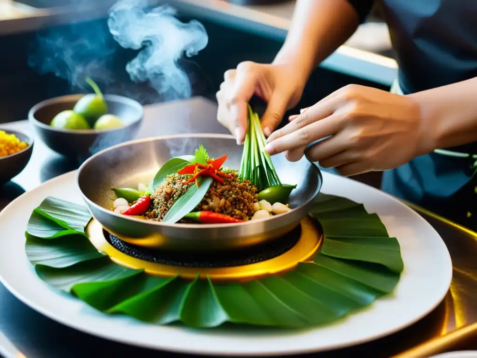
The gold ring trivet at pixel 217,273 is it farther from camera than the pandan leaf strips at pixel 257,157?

No

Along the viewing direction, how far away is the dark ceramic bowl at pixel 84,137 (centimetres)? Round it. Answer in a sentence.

In this image, the depth of the dark ceramic bowl at pixel 84,137 is roughly 100 cm.

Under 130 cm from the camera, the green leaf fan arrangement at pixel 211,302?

Yes

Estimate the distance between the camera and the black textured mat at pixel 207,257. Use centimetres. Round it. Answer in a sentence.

The distance between the lens and the black textured mat at pixel 207,257 is 74 cm.

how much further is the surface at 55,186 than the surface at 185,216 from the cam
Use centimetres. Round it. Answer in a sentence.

The surface at 55,186 is more remote from the camera than the surface at 185,216 by 13 cm.

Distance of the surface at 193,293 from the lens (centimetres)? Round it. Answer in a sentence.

The camera sees the surface at 193,293 at a depth of 69 cm.

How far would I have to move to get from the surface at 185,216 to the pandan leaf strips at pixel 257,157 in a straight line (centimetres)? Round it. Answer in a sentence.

The Euclidean distance from the surface at 185,216 to the pandan leaf strips at pixel 257,157 measures 13 cm.

